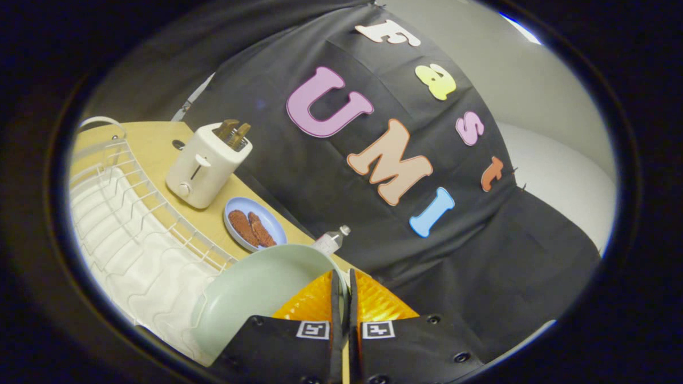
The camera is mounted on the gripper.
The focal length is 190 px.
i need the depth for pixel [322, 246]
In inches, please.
19.3 inches.
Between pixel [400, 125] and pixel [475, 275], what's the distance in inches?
42.6 inches.
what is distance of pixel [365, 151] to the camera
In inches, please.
30.3 inches.
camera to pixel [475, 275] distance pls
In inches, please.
32.1 inches.
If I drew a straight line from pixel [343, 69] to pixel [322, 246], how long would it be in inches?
31.9 inches.
